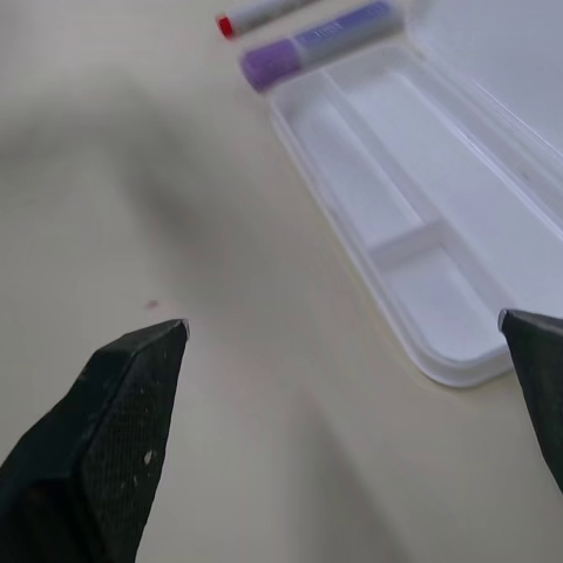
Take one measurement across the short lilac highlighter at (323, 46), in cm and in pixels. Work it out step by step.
Actual span: about 2.3 cm
Edge pixels: (314, 26), (329, 59)
Span in pixels = sqrt((329 - 314)^2 + (59 - 26)^2) = 36 px
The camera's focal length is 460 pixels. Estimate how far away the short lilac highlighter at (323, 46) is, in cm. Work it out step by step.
Depth = focal length * actual span / span in pixels = 460 * 2.3 / 36 = 29.4 cm
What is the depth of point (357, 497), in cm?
16.7
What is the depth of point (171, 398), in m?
0.092
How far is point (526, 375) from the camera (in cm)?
9.3
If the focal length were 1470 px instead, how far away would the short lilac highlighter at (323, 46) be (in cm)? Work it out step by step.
Depth = focal length * actual span / span in pixels = 1470 * 2.3 / 36 = 93.9 cm
